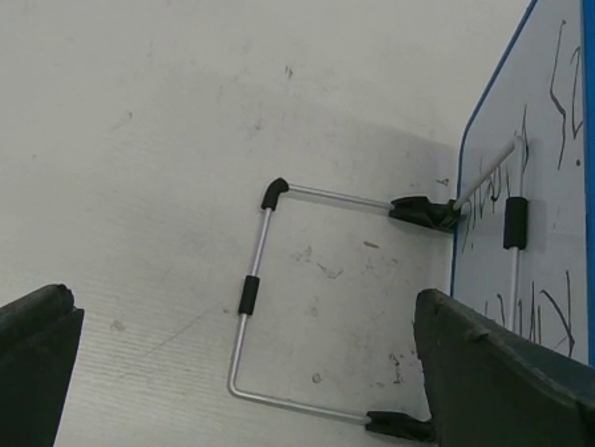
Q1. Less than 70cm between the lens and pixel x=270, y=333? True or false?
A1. True

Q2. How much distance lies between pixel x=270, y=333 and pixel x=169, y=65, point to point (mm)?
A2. Roughly 215mm

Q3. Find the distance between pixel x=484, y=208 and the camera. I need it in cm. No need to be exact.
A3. Roughly 38cm

